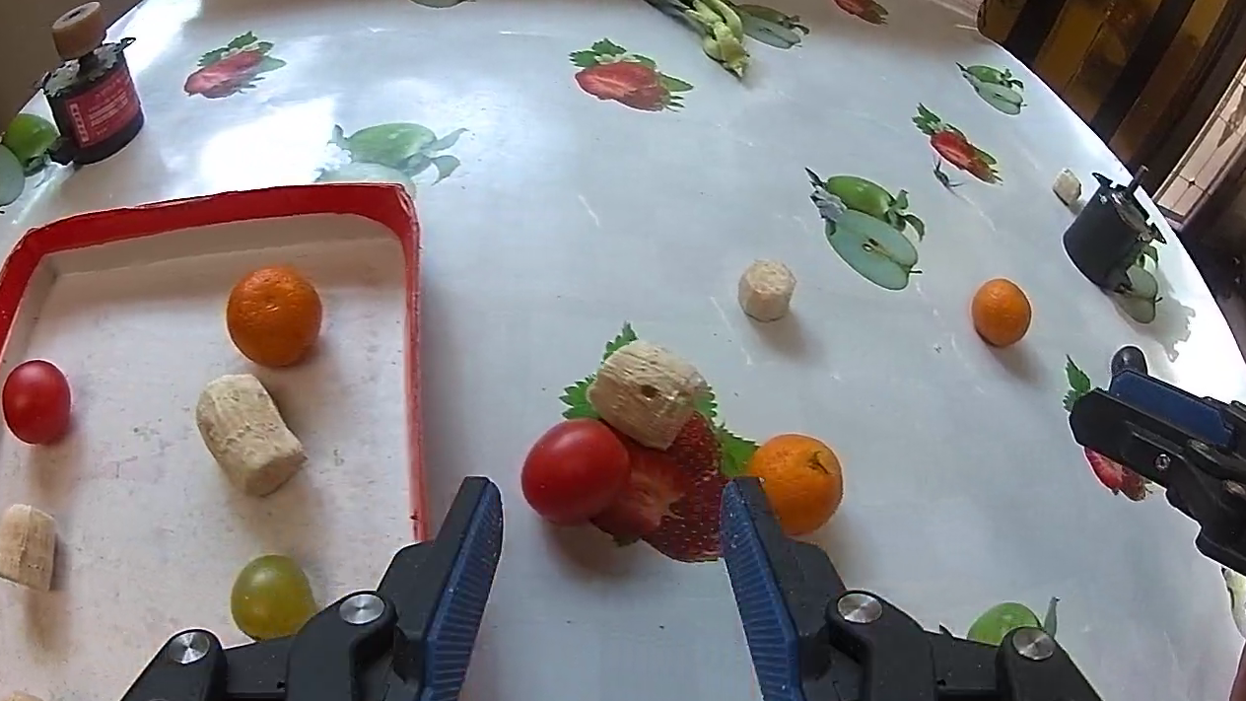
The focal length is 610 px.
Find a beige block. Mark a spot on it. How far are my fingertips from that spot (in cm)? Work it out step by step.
Where the fingertips would meet: at (607, 494), depth ≈ 13.1 cm
Beige block: at (648, 394), depth ≈ 19.3 cm
Forward = object depth - fingertip depth = 19.3 - 13.1 = 6.2 cm
Right of the fingertips ≈ 1.3 cm
Down from the fingertips ≈ -1.6 cm
Distance = √(forward² + right² + down²) = √(6.2² + 1.3² + (-1.6)²) = 6.5 cm
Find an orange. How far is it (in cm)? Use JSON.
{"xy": [798, 483], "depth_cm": 18.6}
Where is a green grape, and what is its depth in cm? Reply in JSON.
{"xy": [273, 596], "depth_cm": 14.0}
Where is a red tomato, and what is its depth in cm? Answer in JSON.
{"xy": [574, 485], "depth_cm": 18.0}
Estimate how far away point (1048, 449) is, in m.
0.244
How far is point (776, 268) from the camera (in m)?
0.254
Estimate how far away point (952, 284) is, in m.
0.302
